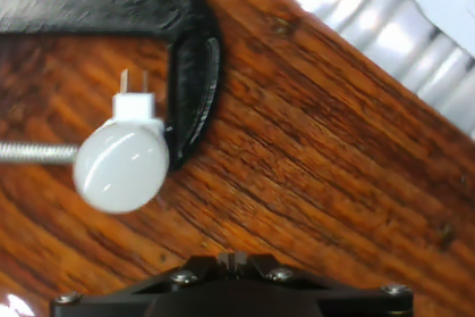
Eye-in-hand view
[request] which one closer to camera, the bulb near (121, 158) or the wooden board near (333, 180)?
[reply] The bulb
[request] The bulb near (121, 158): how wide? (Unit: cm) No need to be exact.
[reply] 5 centimetres
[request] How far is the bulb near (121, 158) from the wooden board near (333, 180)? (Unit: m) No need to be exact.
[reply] 0.19 metres
